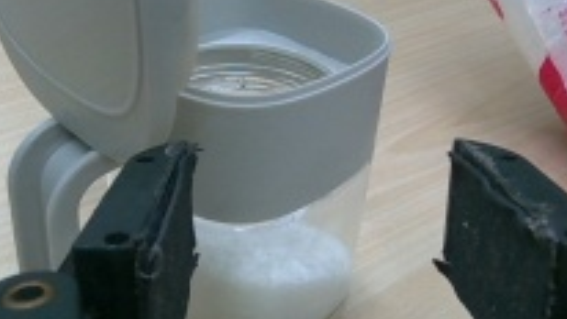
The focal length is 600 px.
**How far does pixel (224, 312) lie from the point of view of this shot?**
roughly 178 mm

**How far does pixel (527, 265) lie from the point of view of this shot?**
roughly 78 mm

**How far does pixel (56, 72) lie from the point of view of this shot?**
roughly 131 mm

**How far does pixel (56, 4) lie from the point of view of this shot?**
roughly 116 mm

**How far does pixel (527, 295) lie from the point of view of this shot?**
roughly 78 mm

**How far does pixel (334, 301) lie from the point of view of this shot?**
roughly 208 mm

